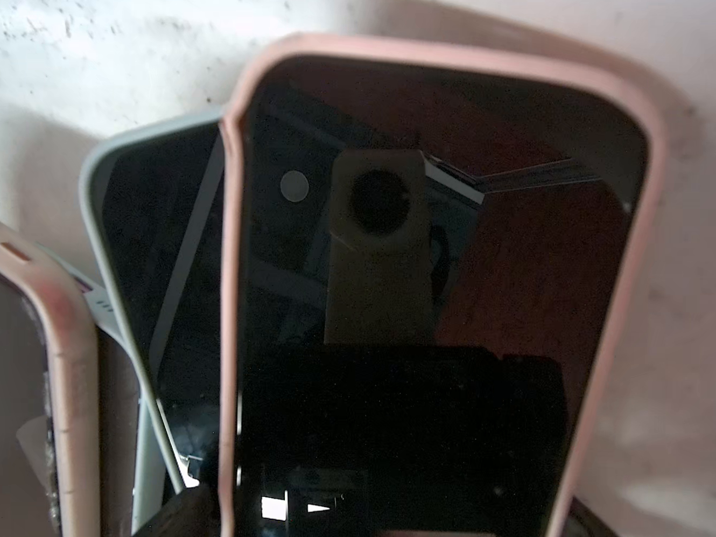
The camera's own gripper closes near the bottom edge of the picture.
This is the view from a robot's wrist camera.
In the wrist view, how should the gripper be shifted to sit in line with the pink-cased phone seen at (8, 255)? Report lengths in centimetres.
Left by 9.5 cm, up by 5.6 cm

how far forward must the claw go to be level with the pink-cased phone seen at (8, 255)
Report lengths in centimetres.
2.7 cm

